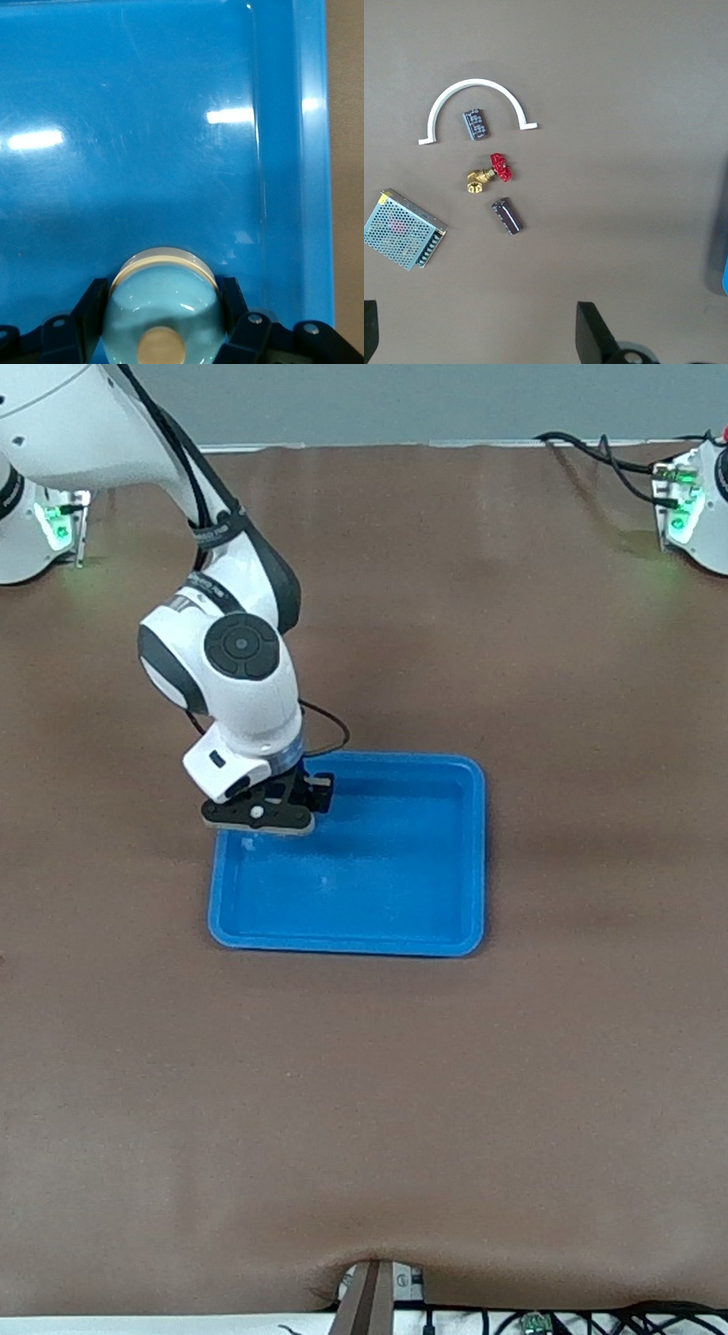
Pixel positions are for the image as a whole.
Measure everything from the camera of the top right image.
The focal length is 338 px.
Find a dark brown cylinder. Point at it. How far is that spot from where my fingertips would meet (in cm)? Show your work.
Where the fingertips would meet: at (476, 320), depth ≈ 16.4 cm
Dark brown cylinder: at (508, 216), depth ≈ 57.3 cm
Forward = object depth - fingertip depth = 57.3 - 16.4 = 40.9 cm
Right of the fingertips ≈ 2.8 cm
Down from the fingertips ≈ -2.2 cm
Total distance = sqrt(forward^2 + right^2 + down^2) = sqrt(40.9^2 + 2.8^2 + (-2.2)^2) = 41.1 cm
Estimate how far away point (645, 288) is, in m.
0.599
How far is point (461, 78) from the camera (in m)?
0.561
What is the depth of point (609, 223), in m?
0.584
